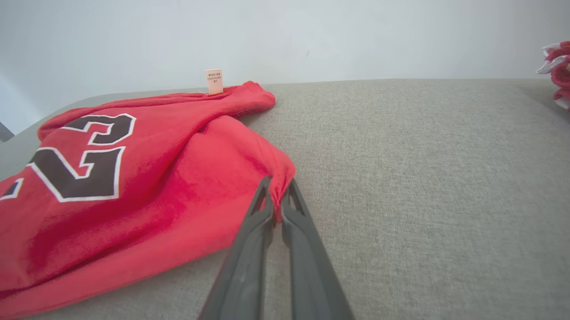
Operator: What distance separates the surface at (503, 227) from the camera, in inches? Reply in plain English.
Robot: From where the picture was taken, the surface at (503, 227) is about 5.2 inches away.
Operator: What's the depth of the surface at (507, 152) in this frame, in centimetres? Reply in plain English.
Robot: From the viewpoint of this photo, the surface at (507, 152) is 17.4 centimetres away.
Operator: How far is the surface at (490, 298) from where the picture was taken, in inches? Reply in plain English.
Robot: Relative to the camera, the surface at (490, 298) sits at a depth of 4.3 inches.
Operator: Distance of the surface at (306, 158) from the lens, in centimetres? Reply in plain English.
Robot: Seen from the camera, the surface at (306, 158) lies at a depth of 19.8 centimetres.
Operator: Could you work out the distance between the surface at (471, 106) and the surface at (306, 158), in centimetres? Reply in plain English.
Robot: The distance separating the surface at (471, 106) and the surface at (306, 158) is roughly 19.5 centimetres.
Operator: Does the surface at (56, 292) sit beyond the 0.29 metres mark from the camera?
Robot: no
